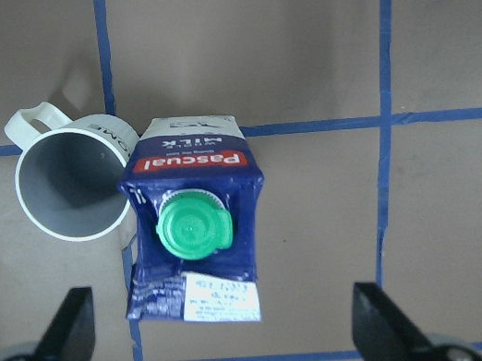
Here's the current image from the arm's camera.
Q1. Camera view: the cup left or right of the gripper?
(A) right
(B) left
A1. B

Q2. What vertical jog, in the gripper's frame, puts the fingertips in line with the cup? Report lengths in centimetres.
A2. up 0.7 cm

